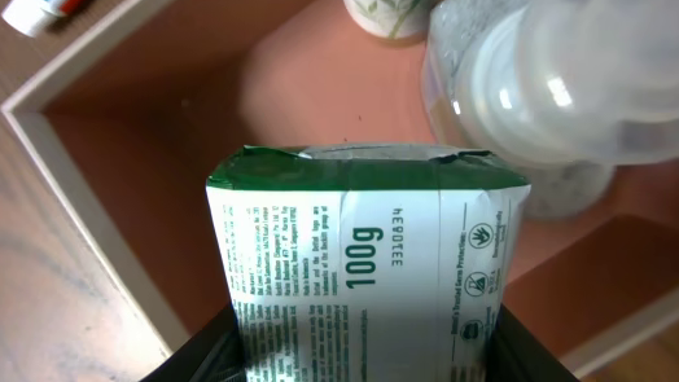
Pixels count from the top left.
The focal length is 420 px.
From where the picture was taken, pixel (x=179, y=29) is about 0.17 m away.
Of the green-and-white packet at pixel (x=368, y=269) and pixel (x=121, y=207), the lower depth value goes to the green-and-white packet at pixel (x=368, y=269).
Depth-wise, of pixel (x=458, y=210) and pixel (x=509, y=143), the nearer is pixel (x=458, y=210).
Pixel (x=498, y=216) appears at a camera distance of 0.07 m.
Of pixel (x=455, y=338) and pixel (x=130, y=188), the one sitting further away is pixel (x=130, y=188).
